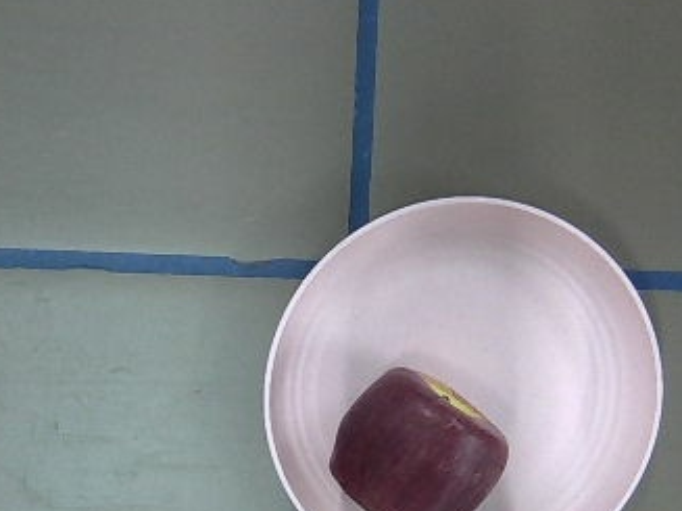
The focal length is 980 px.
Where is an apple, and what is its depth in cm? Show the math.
Pixel: (416, 453)
Endpoints: (351, 405), (478, 506)
Span in pixels = √((478 − 351)² + (506 − 405)²) = 162 px
Real span ≈ 7.5 cm
Depth = focal length × real span ÷ span in pixels = 980 × 7.5 ÷ 162 = 45.4 cm
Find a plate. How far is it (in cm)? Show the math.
Pixel: (557, 347)
Endpoints: (263, 394), (662, 394)
Span in pixels = 662 − 263 = 399 px
Real span ≈ 19.7 cm
Depth = focal length × real span ÷ span in pixels = 980 × 19.7 ÷ 399 = 48.4 cm
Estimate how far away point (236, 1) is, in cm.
46.4
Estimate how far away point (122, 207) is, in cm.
48.1
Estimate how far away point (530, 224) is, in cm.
46.8
